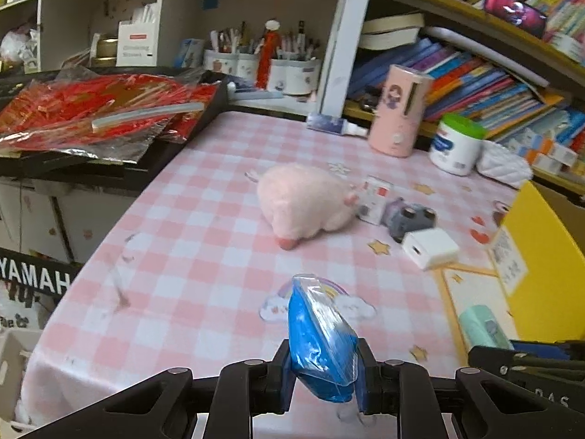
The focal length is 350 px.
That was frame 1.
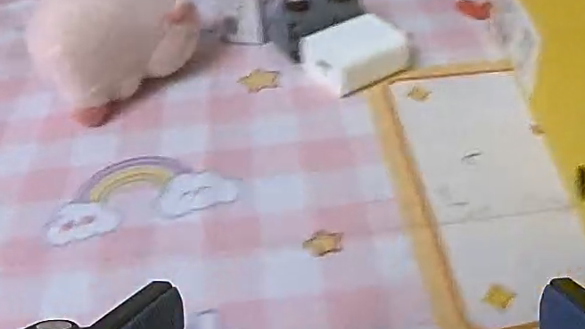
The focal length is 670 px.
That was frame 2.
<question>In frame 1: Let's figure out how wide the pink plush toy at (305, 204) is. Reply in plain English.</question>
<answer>Somewhere near 98 mm.</answer>
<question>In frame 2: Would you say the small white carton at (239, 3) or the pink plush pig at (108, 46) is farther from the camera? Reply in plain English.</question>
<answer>I think the small white carton.</answer>
